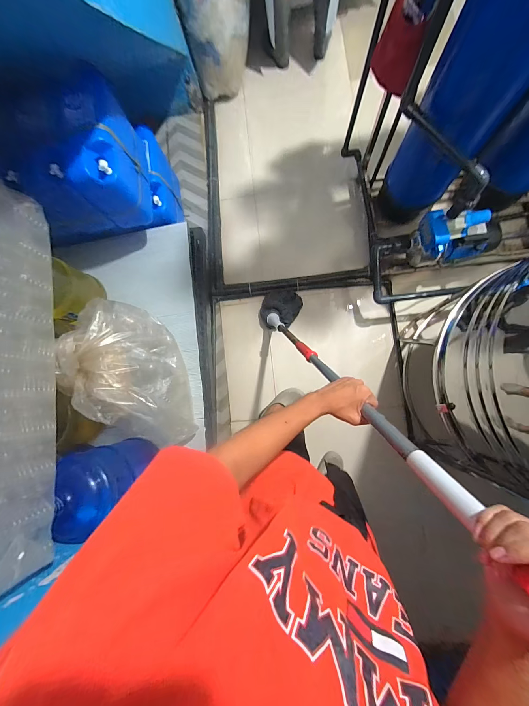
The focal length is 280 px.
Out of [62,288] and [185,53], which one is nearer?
[62,288]

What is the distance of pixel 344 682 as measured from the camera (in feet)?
0.612

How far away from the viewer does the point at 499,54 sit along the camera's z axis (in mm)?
729

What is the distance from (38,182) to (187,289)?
2.019 ft

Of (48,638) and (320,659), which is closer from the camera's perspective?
(48,638)

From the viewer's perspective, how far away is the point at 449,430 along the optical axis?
0.929 m

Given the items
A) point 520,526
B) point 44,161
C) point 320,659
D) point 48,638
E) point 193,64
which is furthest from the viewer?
point 193,64

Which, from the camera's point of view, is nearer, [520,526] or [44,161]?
[520,526]

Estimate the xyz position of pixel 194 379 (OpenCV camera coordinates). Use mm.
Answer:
(-305, 115, 1218)

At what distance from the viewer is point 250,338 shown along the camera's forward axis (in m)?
1.466

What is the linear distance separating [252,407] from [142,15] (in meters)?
1.768

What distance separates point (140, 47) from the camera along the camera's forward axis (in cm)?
126.0

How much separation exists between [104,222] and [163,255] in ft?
0.877

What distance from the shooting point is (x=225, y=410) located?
1.414 m

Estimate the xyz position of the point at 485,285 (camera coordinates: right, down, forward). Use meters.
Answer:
(0.707, -0.214, 0.892)

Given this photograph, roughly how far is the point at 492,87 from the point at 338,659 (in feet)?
4.239

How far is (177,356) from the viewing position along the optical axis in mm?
1181

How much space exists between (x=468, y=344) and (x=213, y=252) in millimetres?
1222

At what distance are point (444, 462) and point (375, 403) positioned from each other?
0.957 m

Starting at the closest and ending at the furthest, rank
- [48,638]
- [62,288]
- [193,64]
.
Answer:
[48,638] < [62,288] < [193,64]

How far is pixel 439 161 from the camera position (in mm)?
1058

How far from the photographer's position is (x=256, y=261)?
1.502m

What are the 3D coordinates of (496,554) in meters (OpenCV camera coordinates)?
(0.195, 0.169, 0.235)
